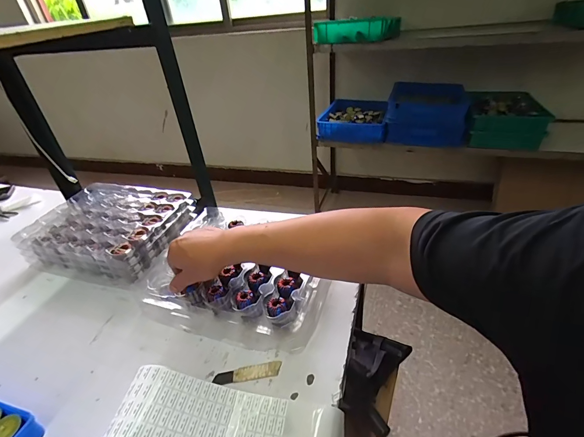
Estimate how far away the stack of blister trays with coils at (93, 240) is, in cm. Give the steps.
Endpoints: (11, 238), (196, 202)
Actual size: about 43.5 cm
Size in the image = sqrt((196 - 11)^2 + (238 - 202)^2) = 188 px
Focal length: about 320 px
Depth = focal length * actual size / size in the image = 320 * 43.5 / 188 = 74.0 cm
